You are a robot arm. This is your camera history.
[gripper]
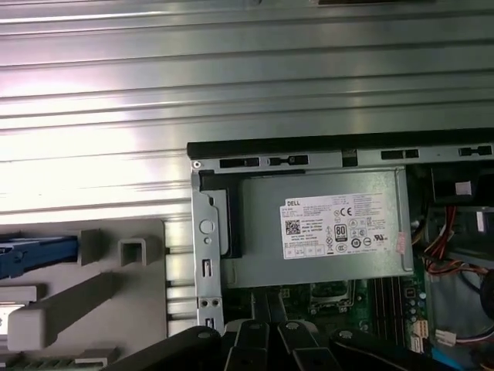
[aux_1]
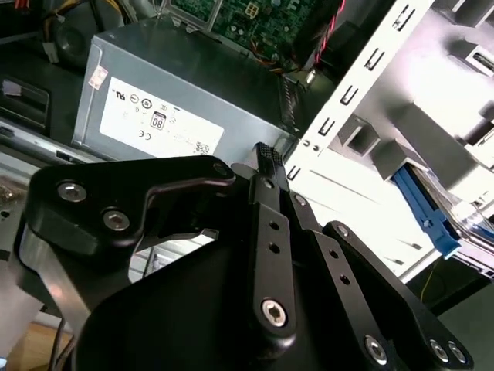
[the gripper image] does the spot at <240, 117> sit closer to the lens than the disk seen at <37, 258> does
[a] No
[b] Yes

[a]

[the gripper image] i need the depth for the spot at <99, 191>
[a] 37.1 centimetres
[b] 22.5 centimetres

[a]

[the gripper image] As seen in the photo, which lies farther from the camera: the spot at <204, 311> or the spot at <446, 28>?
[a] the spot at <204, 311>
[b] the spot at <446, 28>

[b]

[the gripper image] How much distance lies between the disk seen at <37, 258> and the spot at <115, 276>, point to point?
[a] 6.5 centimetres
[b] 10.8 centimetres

[b]

